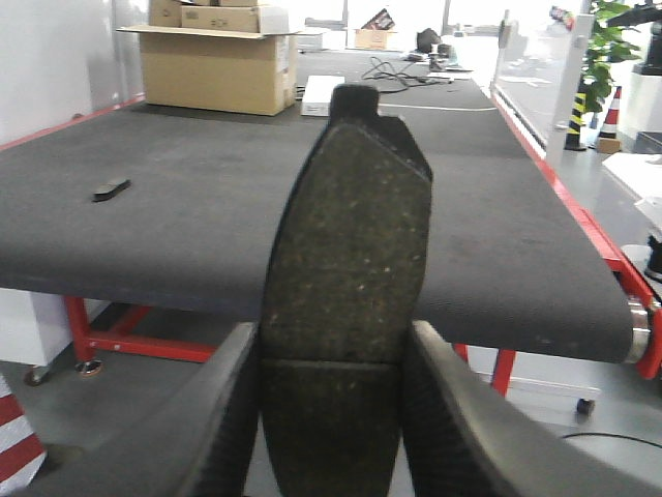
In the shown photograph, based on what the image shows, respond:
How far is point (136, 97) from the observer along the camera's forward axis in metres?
1.890

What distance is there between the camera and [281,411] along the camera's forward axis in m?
0.117

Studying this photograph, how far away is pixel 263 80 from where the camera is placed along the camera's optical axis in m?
1.624

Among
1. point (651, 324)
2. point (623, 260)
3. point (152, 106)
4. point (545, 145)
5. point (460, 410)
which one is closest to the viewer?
point (460, 410)

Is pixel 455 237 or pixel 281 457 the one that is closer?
pixel 281 457

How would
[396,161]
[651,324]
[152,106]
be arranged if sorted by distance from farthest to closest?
1. [152,106]
2. [651,324]
3. [396,161]

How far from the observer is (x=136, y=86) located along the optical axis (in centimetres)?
190.1

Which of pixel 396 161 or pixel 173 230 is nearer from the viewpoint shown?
pixel 396 161

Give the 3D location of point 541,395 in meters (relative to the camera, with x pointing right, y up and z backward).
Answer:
(0.717, -0.551, -1.744)

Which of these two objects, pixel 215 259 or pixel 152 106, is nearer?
pixel 215 259

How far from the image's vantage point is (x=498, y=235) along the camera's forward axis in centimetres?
88.0

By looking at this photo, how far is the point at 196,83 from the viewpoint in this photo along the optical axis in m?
1.671

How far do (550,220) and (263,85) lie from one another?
102.2 cm

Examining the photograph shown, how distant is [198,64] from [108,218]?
916 millimetres

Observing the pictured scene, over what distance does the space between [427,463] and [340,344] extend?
3.1 cm

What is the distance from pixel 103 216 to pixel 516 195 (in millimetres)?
801

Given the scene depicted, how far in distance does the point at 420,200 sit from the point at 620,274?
0.845 metres

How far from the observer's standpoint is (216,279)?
0.742 meters

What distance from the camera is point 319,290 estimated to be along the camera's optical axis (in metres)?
0.112

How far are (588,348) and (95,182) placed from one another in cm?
92.8

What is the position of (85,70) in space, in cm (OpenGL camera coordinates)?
(-76.1, 50.3, -160.6)

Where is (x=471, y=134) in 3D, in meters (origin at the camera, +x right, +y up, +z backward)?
(0.428, 0.298, -1.551)

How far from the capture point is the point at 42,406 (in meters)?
1.663
